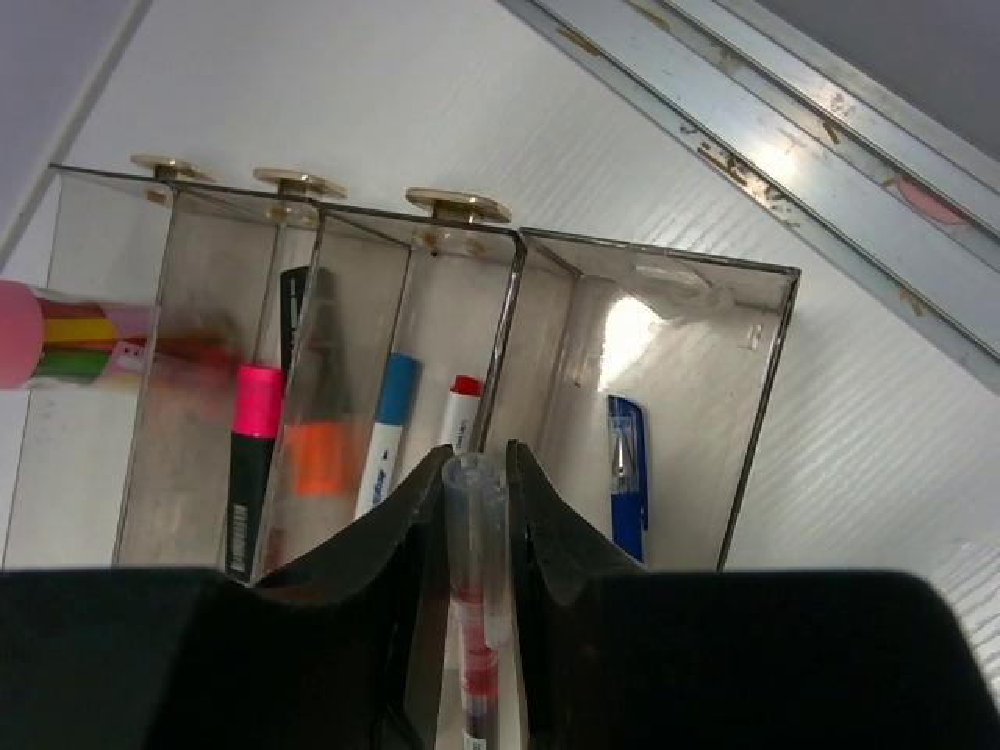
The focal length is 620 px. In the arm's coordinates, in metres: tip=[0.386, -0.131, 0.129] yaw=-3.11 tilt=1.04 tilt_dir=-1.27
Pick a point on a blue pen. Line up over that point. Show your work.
Blue pen: at (625, 469)
Spot straight below the gripper: (599, 451)
Offset right in the image ≈ 0.011 m
Offset up in the image ≈ -0.007 m
Image right, in the arm's axes = (cos(yaw), sin(yaw)) = (cos(-3.11), sin(-3.11)) = (-1.000, -0.032)
Image up, in the arm's axes = (-sin(yaw), cos(yaw)) = (0.032, -1.000)
Move = offset right × image right + offset up × image up = 0.011 × (-1.000, -0.032) + (-0.007) × (0.032, -1.000) = (-0.011, 0.007) m
Goal = tip + move = (0.386, -0.131) + (-0.011, 0.007) = (0.375, -0.124) m
Distance to move = √((-0.011)² + 0.007²) = 0.013 m
Lined up to begin with (within 0.02 m)? 0.013 < 0.02, so yes
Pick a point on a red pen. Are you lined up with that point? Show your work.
Red pen: at (475, 538)
Spot straight below the gripper: (599, 451)
Offset right in the image ≈ 0.010 m (measured parallel to the ground, though from here the point appears left of the landing spot)
Offset up in the image ≈ -0.015 m
Image right, in the arm's axes = (cos(yaw), sin(yaw)) = (cos(-3.11), sin(-3.11)) = (-1.000, -0.032)
Image up, in the arm's axes = (-sin(yaw), cos(yaw)) = (0.032, -1.000)
Move = offset right × image right + offset up × image up = 0.010 × (-1.000, -0.032) + (-0.015) × (0.032, -1.000) = (-0.010, 0.015) m
Goal = tip + move = (0.386, -0.131) + (-0.010, 0.015) = (0.376, -0.116) m
Distance to move = √((-0.010)² + 0.015²) = 0.018 m
Lined up (within 0.02 m)? 0.018 < 0.02, so yes
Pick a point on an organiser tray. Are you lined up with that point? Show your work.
Organiser tray: at (771, 391)
Spot straight below the gripper: (599, 451)
Offset right in the image ≈ 0.063 m
Offset up in the image ≈ 0.020 m
Image right, in the arm's axes = (cos(yaw), sin(yaw)) = (cos(-3.11), sin(-3.11)) = (-1.000, -0.032)
Image up, in the arm's axes = (-sin(yaw), cos(yaw)) = (0.032, -1.000)
Move = offset right × image right + offset up × image up = 0.063 × (-1.000, -0.032) + 0.020 × (0.032, -1.000) = (-0.062, -0.022) m
Goal = tip + move = (0.386, -0.131) + (-0.062, -0.022) = (0.324, -0.153) m
Distance to move = √((-0.062)² + (-0.022)²) = 0.066 m
Lined up (within 0.02 m)? 0.066 ≥ 0.02, so no
